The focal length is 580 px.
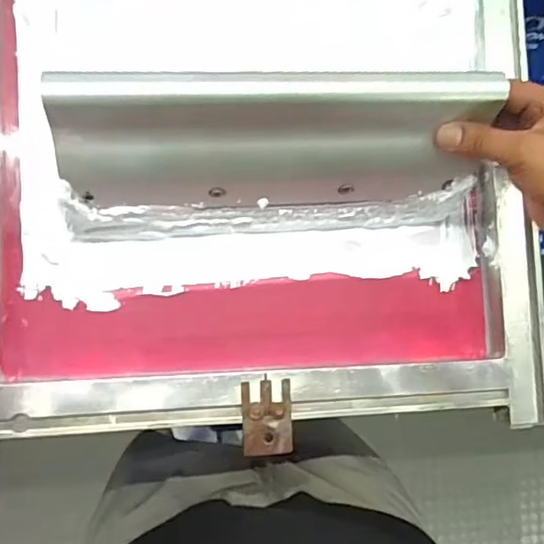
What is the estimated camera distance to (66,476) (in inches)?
35.55

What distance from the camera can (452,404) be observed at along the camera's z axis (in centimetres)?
47.9

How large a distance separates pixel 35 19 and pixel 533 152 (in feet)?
1.273

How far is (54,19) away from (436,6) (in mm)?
329

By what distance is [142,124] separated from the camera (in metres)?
0.391

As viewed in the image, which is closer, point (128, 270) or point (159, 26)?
point (128, 270)

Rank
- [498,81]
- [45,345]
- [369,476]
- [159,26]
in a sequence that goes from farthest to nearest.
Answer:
[369,476]
[159,26]
[45,345]
[498,81]

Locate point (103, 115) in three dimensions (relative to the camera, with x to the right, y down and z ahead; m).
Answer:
(-0.110, -0.102, 0.377)

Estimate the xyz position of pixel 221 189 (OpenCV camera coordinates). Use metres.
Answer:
(-0.037, -0.060, 0.422)

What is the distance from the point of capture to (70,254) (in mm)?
453

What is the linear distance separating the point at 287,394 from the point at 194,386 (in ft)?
0.236

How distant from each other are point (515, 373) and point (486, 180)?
16.7 cm

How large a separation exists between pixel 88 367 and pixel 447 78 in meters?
0.342

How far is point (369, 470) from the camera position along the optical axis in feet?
1.928

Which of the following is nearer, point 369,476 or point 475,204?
point 475,204

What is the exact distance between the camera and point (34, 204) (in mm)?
453

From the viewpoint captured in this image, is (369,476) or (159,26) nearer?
(159,26)

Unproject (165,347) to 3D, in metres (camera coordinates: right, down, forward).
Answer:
(-0.085, 0.060, 0.461)

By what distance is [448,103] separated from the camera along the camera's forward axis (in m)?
0.405

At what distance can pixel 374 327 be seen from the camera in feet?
1.619

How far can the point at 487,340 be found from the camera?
0.506 metres

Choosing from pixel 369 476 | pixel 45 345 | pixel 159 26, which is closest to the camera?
pixel 45 345

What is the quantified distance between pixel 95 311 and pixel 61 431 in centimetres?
9.2
